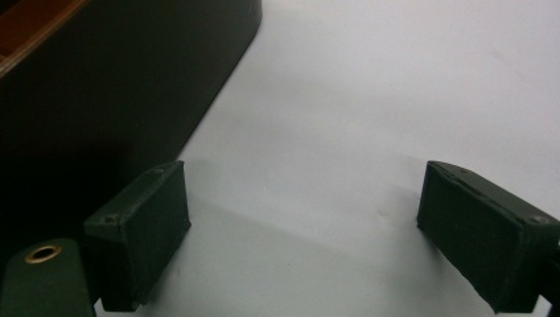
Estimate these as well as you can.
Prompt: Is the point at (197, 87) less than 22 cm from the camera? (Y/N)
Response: Y

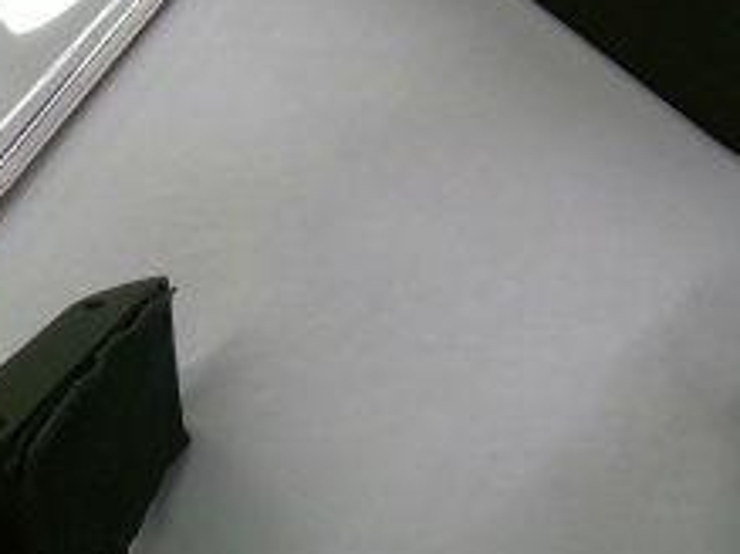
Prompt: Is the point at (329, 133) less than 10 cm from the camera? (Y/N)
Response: N

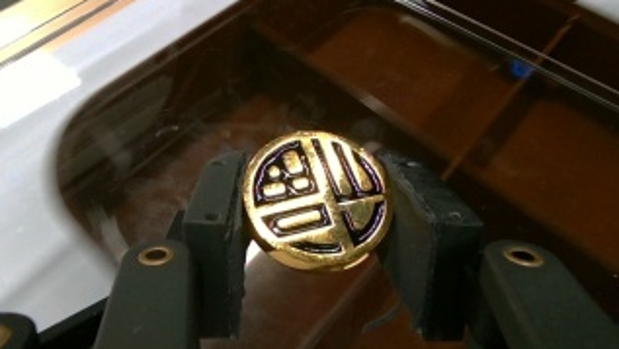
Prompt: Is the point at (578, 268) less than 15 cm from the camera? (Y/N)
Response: N

